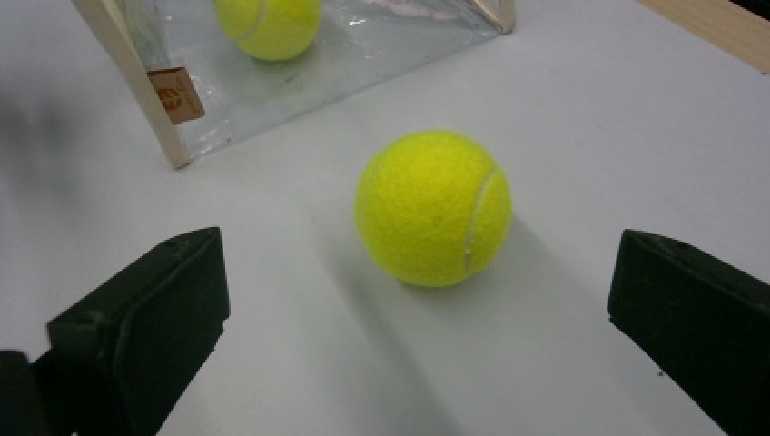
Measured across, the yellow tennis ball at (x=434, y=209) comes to 60 mm.
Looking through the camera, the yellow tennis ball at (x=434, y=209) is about 140 mm away.
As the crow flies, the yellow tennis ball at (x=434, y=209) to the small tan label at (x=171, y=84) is 147 mm.
